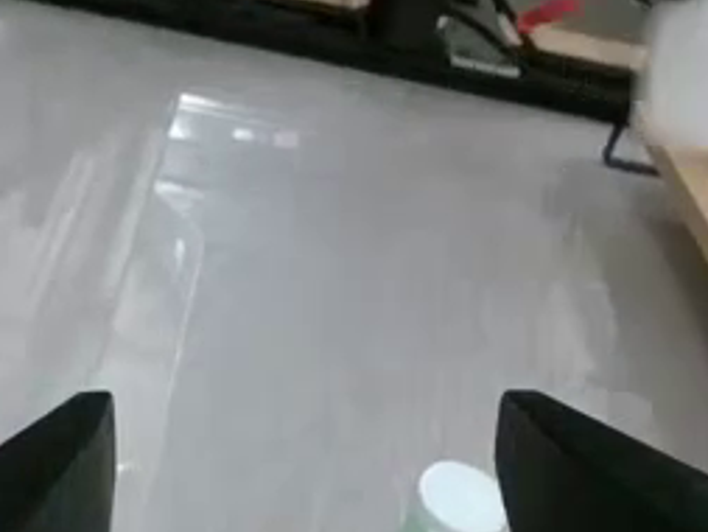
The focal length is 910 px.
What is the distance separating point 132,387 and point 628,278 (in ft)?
0.92

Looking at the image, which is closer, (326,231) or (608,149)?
(326,231)

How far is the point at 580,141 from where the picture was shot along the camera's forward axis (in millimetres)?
630

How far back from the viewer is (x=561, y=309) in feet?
1.52

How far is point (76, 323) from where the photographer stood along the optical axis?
14.50 inches

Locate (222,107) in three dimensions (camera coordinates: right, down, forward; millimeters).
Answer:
(-81, -96, 552)

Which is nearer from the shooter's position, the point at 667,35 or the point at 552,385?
the point at 667,35

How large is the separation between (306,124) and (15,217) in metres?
0.20

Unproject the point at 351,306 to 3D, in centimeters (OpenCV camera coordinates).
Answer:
(-0.3, 1.9, 42.4)

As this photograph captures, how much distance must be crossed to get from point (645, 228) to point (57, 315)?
34.5cm

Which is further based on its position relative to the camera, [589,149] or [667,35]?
[589,149]

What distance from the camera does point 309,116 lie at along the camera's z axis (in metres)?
0.57

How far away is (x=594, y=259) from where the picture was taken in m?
0.51

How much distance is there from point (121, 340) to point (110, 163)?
0.14 m

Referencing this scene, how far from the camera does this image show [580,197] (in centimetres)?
56.5

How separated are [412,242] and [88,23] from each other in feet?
0.95

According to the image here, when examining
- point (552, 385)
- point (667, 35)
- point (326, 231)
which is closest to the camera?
point (667, 35)

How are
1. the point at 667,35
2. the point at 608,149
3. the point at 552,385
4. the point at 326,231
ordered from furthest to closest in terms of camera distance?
the point at 608,149
the point at 326,231
the point at 552,385
the point at 667,35

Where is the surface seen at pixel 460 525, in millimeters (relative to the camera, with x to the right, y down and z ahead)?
(29, 71, 255)

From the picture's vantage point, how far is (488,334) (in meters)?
0.43

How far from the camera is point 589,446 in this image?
95 millimetres

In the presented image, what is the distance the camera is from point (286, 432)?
349 millimetres

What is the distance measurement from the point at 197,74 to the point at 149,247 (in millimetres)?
195
